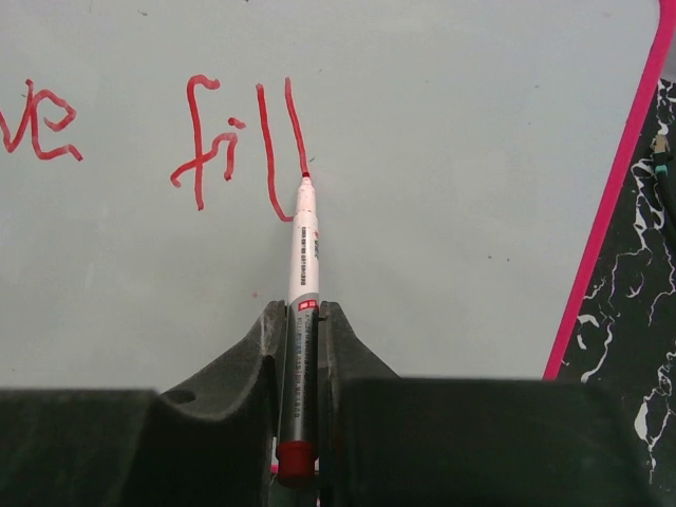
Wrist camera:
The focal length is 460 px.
If you stretched a string from the spot at pixel [338, 148] straight to the spot at pixel [586, 434], how long would it be in mm?
Answer:
It's about 176 millimetres.
Depth to the spot at pixel [261, 256], please. (Unit: mm)
Answer:
It's about 221 millimetres away.
Need the farther of the spot at pixel [455, 457] and the spot at pixel [447, 104] from the camera.
Answer:
Probably the spot at pixel [447, 104].
Estimate how far from the lens the spot at pixel [183, 269] is. (Unit: mm)
Answer:
I'd say 228 millimetres.
need distance the spot at pixel [447, 104] to the spot at pixel [455, 457]
(Unit: mm)
Answer:
~176 millimetres
Okay, the spot at pixel [338, 148] versus the spot at pixel [396, 389]: which one's closer to the camera?
Answer:
The spot at pixel [396, 389] is closer to the camera.
